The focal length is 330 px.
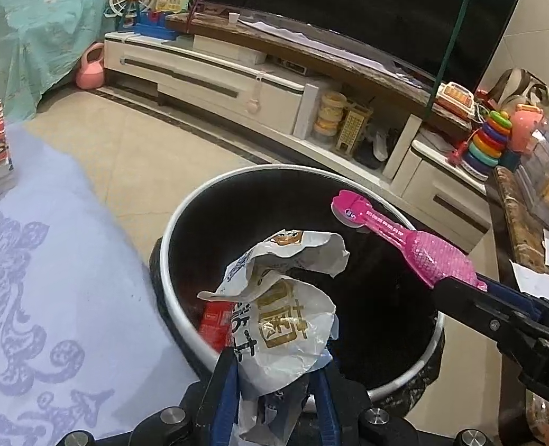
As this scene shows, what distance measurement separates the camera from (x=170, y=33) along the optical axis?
1.274 metres

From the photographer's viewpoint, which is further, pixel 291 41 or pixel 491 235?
pixel 291 41

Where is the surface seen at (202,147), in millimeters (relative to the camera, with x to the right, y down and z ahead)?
(-280, -300, 1243)

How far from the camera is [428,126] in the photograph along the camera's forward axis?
0.993m

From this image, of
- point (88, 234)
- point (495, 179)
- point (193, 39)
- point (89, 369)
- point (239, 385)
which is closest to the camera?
point (239, 385)

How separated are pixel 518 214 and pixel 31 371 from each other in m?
0.716

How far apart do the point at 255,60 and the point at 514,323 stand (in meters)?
1.258

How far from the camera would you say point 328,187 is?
0.947 ft

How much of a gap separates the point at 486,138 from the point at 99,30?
181.2cm

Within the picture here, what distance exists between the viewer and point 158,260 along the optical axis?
19.8 cm

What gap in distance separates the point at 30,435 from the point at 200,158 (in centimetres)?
114.7

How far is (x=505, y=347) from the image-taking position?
4.10 inches

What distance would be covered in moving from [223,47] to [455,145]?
922mm

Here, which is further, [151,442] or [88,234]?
[88,234]

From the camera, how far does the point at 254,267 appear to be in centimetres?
10.4

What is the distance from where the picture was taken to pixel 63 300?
0.547 ft

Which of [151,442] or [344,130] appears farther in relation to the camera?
[344,130]

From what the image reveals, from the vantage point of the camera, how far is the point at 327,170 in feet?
3.904

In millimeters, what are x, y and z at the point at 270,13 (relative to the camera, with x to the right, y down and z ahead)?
(-14, -865, 1138)

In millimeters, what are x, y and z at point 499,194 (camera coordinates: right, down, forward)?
(488, -82, 593)

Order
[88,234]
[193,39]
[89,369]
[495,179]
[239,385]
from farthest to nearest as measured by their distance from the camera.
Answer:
[193,39] > [495,179] > [88,234] > [89,369] > [239,385]

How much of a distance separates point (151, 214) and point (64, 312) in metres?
0.820

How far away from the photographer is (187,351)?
163mm
